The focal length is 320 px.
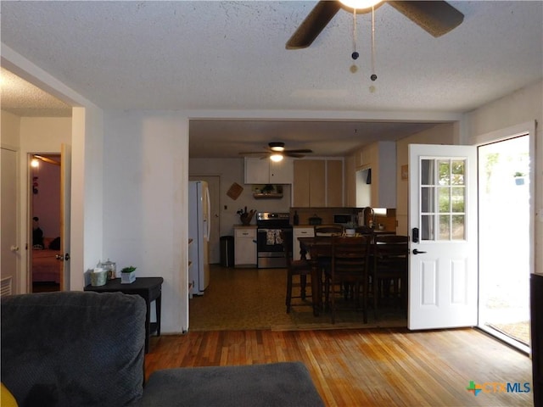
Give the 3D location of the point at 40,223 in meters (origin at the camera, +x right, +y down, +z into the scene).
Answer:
(-4.72, 0.41, 6.43)

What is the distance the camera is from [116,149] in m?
3.30

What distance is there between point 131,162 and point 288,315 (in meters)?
2.51

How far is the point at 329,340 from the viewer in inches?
124

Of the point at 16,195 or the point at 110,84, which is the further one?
the point at 16,195

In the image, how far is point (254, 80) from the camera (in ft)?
8.29

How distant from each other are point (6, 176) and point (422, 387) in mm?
4444

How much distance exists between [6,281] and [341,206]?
5.65m

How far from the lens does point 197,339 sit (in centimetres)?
318

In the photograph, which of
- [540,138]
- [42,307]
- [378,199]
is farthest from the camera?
[378,199]

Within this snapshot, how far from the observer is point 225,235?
23.3 feet

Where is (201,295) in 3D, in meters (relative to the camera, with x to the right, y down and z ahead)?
(-1.04, 1.36, 4.66)

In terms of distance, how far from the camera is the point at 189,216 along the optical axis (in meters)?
4.69

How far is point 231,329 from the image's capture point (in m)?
3.42

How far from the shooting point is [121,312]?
1.48 meters

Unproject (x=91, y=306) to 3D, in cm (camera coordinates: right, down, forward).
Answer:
(-85, 49, 149)

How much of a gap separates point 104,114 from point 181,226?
1409 millimetres

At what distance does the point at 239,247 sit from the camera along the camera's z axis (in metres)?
6.60

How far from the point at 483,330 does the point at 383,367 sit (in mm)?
1470

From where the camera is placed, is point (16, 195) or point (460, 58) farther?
point (16, 195)

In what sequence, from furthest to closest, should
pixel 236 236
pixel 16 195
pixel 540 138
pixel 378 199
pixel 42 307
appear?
pixel 236 236
pixel 378 199
pixel 16 195
pixel 540 138
pixel 42 307

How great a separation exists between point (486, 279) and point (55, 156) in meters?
5.31

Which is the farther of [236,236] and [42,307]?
[236,236]
